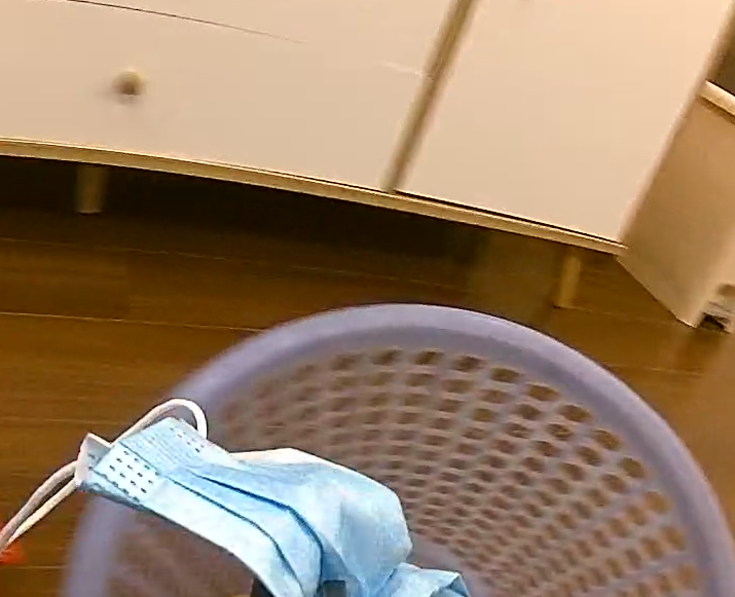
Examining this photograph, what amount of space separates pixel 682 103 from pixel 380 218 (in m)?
0.464

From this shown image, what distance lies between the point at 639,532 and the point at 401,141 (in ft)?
1.975

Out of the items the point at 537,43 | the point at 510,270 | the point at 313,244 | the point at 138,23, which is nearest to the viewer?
the point at 138,23

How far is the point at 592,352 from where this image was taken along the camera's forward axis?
1010mm

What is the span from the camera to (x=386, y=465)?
0.328m

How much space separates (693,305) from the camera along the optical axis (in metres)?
1.275

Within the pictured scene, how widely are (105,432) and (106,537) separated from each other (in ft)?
1.137

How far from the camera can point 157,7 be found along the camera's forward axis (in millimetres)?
639

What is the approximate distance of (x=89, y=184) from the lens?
82.7cm

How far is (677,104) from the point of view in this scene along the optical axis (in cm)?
92.4

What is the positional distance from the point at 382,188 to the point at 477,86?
0.155m

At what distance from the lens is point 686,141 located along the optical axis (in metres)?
1.276

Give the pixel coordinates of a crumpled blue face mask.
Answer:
[263, 513]

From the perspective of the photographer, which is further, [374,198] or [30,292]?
[374,198]

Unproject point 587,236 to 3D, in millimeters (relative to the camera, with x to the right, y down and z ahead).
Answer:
(295, -87, 997)

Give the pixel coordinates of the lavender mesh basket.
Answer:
(530, 415)

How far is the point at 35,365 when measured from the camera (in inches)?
23.27

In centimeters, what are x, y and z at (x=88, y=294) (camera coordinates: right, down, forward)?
(-26.9, -0.8, 70.8)

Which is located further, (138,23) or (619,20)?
(619,20)
